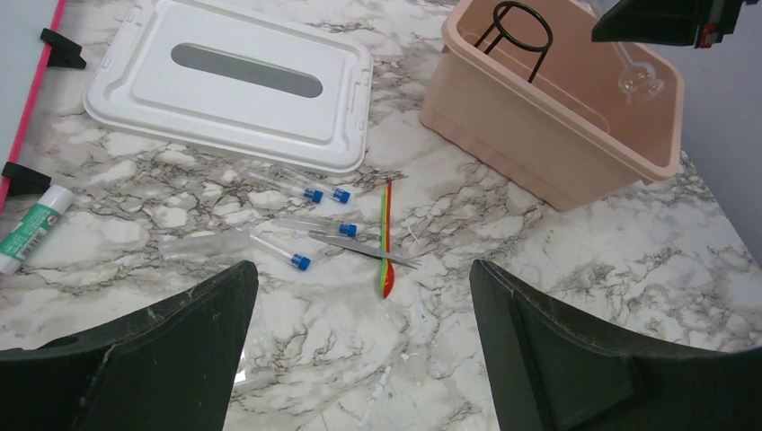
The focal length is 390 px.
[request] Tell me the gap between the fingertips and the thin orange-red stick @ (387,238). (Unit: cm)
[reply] 28.3 cm
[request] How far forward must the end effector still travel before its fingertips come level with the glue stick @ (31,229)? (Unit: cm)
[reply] 12.0 cm
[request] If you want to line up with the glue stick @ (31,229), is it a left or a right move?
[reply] left
